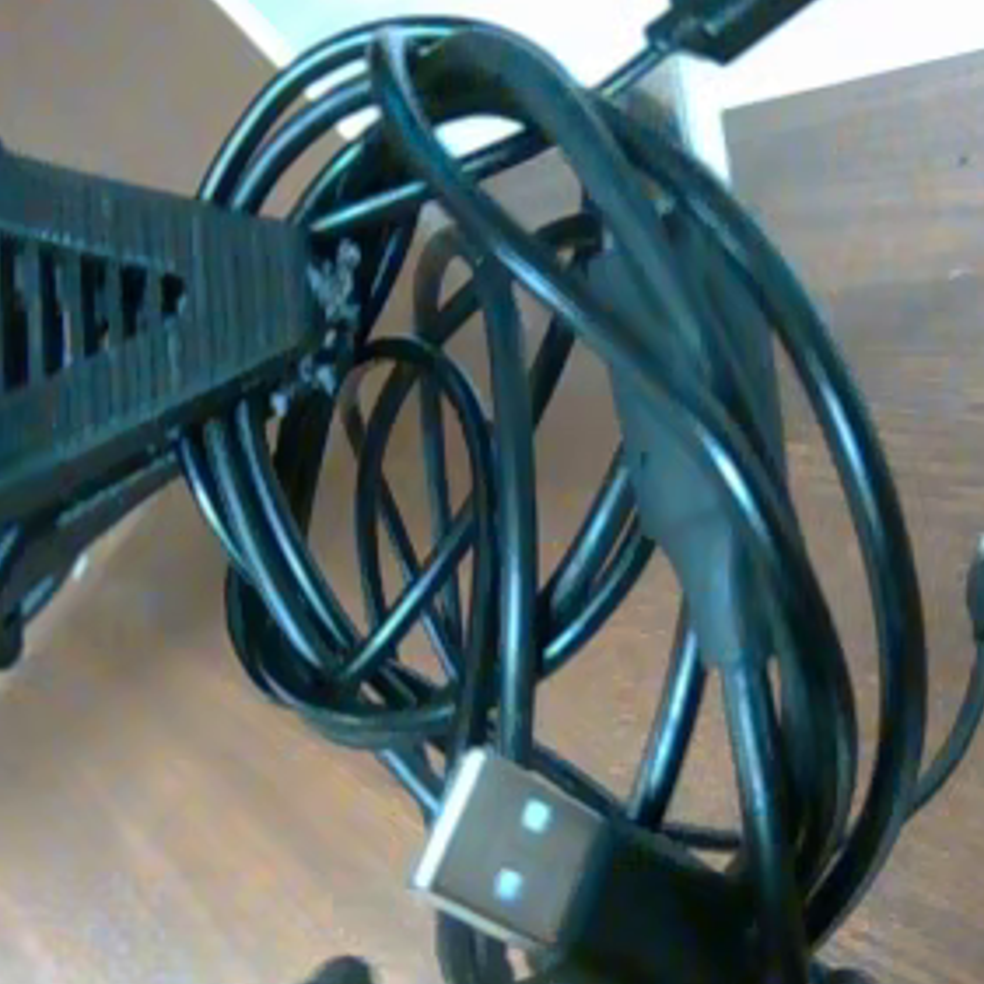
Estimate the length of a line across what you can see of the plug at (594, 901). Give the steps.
Actual size ≈ 1.6 cm
Endpoints: (556, 976), (634, 827)
Size in pixels = √((634 − 556)² + (976 − 827)²) = 168 px
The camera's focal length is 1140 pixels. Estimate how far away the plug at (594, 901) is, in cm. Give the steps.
Distance from the camera = focal length × actual size ÷ size in pixels = 1140 × 1.6 ÷ 168 = 10.9 cm
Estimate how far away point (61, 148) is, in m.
0.841
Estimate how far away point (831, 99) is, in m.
0.586
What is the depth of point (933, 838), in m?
0.304
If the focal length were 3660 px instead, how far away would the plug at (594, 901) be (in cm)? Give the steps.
Distance from the camera = focal length × actual size ÷ size in pixels = 3660 × 1.6 ÷ 168 = 34.9 cm
